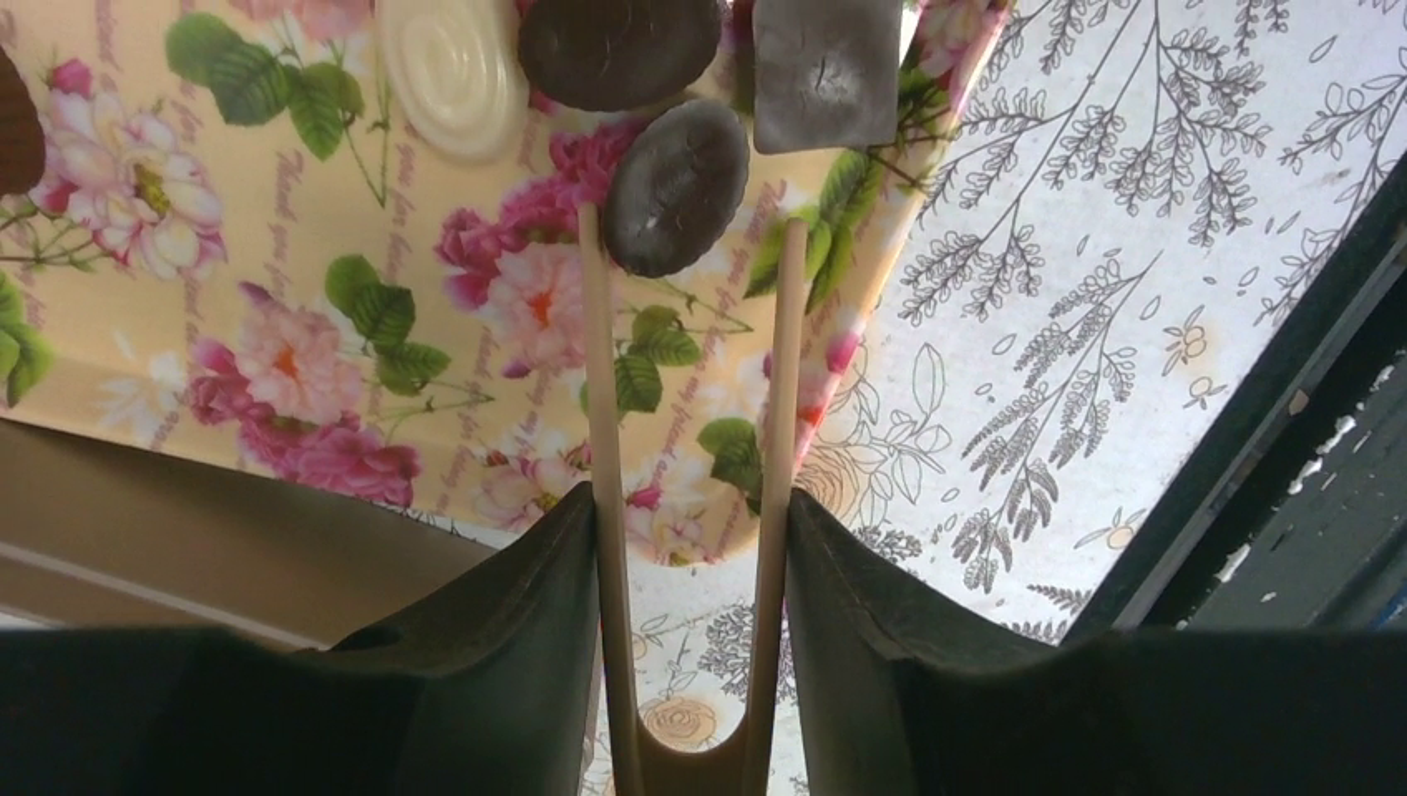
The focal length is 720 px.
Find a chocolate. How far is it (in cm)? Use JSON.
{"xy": [681, 173], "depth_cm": 13.7}
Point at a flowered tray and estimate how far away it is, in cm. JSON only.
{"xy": [291, 289], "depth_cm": 16.4}
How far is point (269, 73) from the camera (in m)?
0.141
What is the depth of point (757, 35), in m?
0.126
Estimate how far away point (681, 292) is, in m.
0.168
